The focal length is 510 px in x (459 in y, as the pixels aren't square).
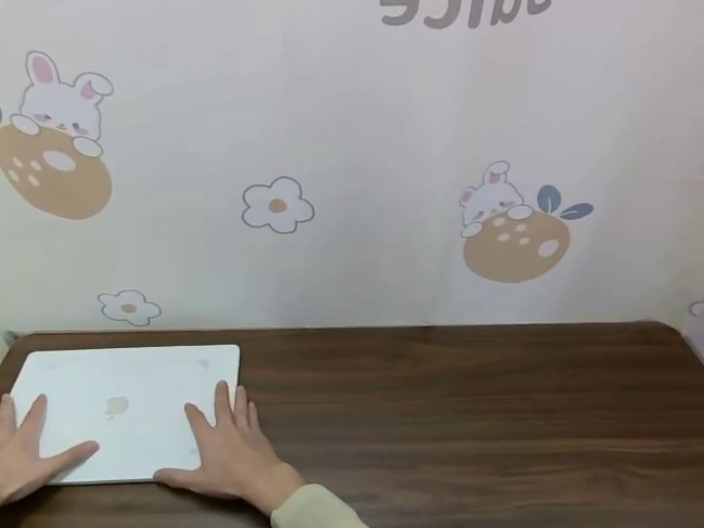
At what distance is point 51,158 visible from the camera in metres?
0.523

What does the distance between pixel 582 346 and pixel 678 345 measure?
138 mm

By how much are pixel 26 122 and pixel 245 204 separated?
0.244m

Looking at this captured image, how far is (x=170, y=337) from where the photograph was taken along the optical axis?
29.54 inches

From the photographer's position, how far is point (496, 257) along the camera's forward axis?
697 mm

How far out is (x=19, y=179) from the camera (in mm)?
549

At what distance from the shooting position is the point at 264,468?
1.696ft

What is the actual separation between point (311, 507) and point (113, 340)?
44.6 centimetres

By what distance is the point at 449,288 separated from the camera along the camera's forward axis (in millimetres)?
729

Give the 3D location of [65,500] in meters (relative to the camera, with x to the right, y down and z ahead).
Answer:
(-0.328, 0.300, 0.538)

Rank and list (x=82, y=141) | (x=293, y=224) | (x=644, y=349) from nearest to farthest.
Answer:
(x=82, y=141), (x=293, y=224), (x=644, y=349)

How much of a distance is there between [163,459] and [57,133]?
1.340 feet

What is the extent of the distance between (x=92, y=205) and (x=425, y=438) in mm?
505

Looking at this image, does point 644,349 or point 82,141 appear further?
point 644,349

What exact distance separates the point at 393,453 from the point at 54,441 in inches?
16.20

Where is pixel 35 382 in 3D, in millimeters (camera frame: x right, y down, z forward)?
(-430, 179, 645)

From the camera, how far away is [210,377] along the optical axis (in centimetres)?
65.9

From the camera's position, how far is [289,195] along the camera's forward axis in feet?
1.966

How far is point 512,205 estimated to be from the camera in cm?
64.7

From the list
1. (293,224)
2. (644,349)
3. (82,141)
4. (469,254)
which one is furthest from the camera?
(644,349)

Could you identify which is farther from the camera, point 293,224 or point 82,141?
point 293,224

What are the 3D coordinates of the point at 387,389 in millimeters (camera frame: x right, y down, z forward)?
(48, 190, 685)
